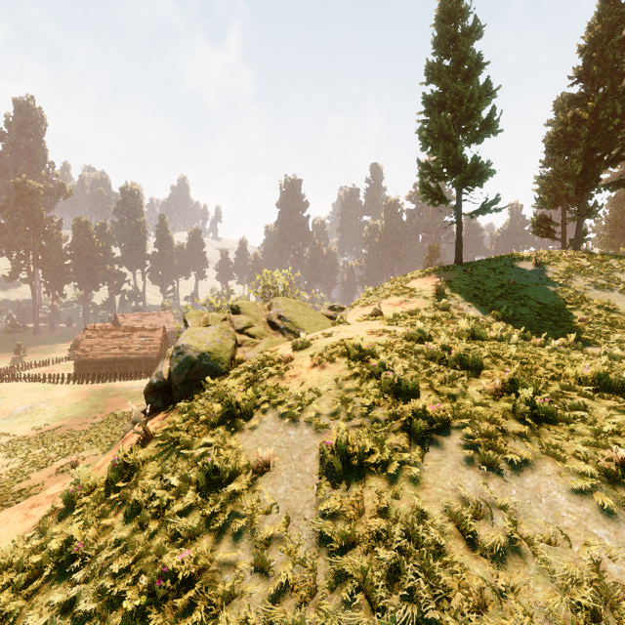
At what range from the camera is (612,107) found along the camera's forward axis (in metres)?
19.0

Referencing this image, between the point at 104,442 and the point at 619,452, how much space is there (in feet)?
78.6

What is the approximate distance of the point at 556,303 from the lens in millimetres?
13469

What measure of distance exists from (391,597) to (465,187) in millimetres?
20425

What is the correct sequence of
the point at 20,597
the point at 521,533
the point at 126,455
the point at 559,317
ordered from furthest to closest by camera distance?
the point at 559,317, the point at 126,455, the point at 20,597, the point at 521,533

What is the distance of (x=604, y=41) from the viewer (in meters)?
19.5

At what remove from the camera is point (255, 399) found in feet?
19.3

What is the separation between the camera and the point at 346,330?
930cm

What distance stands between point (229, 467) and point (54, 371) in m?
64.4

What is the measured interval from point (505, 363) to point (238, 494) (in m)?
5.41

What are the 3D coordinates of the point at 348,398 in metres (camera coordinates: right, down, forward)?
(0.62, 1.51, 5.45)

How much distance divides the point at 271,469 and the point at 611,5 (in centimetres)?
3261

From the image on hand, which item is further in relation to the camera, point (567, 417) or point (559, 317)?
point (559, 317)

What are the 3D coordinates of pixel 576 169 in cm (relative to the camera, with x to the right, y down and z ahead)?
(1701, -921, 2012)

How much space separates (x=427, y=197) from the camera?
20062 millimetres

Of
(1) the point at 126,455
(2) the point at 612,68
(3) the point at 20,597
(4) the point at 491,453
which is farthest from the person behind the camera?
(2) the point at 612,68

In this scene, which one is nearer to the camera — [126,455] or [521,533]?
[521,533]

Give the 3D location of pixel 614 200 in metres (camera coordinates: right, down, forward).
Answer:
(49.02, -18.14, 50.69)

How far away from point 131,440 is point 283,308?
21.3ft

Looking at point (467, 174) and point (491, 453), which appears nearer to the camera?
point (491, 453)

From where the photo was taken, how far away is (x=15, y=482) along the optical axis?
15.6 meters

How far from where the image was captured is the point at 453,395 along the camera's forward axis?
207 inches

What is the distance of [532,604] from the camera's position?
2.68 metres
